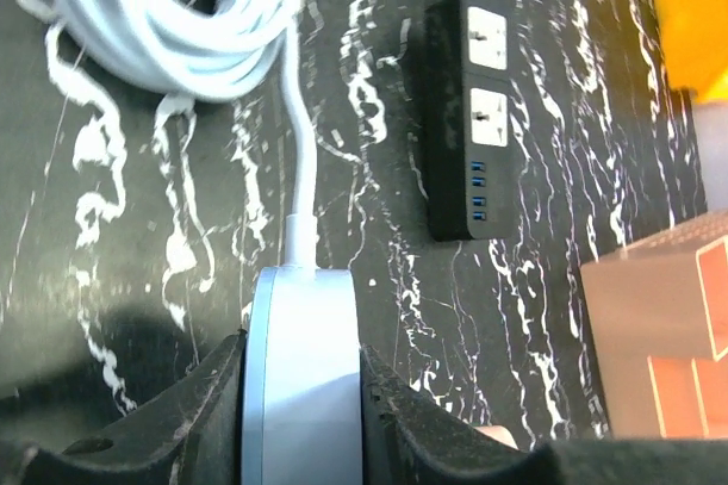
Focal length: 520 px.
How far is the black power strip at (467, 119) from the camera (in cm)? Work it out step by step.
Actual size ≈ 5.6 cm
Endpoints: (424, 120), (509, 119)
Size in pixels = √((509 - 424)² + (120 - 119)²) = 85 px
Distance from the camera = focal length × actual size / size in pixels = 520 × 5.6 / 85 = 34.3 cm
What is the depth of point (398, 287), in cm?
32.8
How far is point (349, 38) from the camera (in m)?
0.322
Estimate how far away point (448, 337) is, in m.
0.351
